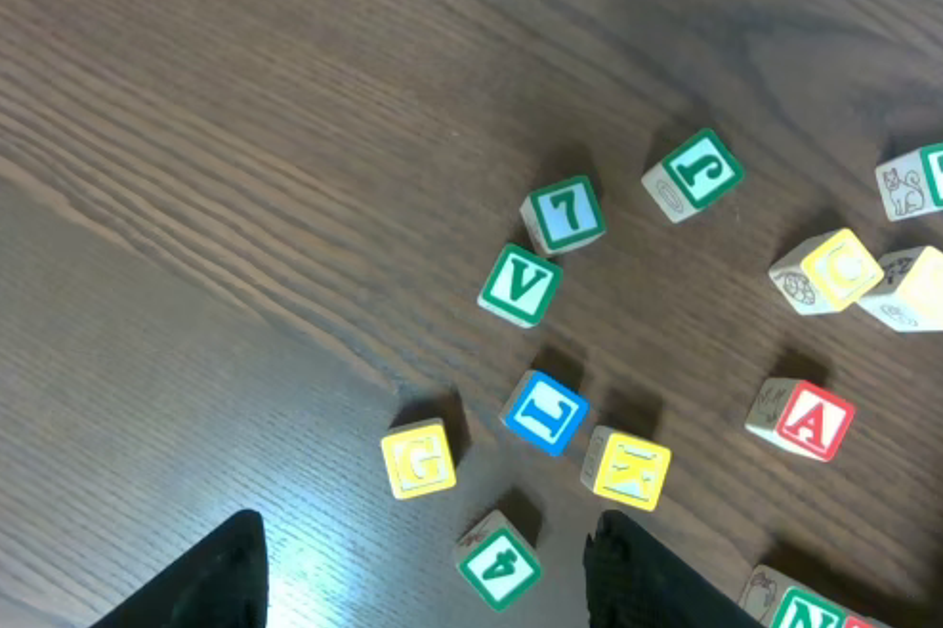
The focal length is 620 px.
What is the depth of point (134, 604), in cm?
6.5
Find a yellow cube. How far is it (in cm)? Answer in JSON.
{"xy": [415, 441], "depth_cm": 29.1}
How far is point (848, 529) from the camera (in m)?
0.314
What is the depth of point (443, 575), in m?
0.318
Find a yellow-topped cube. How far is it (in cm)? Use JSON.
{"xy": [827, 272], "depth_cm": 28.9}
